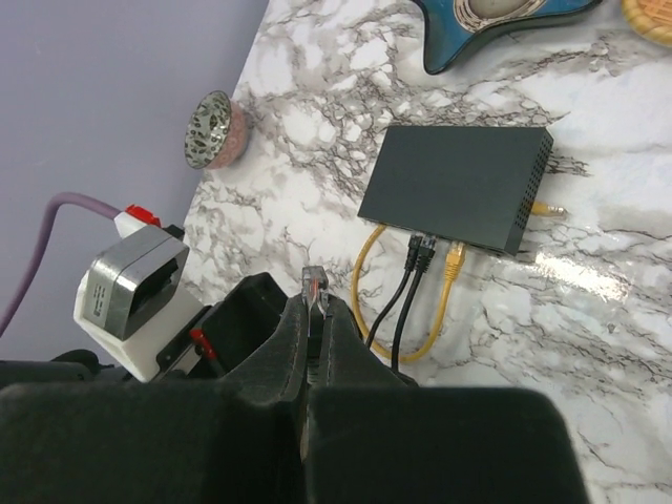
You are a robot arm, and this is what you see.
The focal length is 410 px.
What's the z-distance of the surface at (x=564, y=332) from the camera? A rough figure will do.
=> From where the picture was taken, the surface at (x=564, y=332) is about 310 millimeters away.
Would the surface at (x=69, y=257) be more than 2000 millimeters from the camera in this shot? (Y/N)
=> N.
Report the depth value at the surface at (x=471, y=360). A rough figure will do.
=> The distance between the lens and the surface at (x=471, y=360) is 350 millimeters.
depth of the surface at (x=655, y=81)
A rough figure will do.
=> The range from the camera to the surface at (x=655, y=81) is 301 millimeters.
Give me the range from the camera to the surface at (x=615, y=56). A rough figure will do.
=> From where the picture was taken, the surface at (x=615, y=56) is about 320 millimeters away.
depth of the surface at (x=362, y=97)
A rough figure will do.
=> From where the picture was taken, the surface at (x=362, y=97) is about 486 millimeters away.
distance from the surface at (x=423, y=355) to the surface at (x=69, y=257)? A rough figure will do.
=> Going straight from the surface at (x=423, y=355) to the surface at (x=69, y=257) covers 563 millimeters.
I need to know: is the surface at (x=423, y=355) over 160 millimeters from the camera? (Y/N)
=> Y.
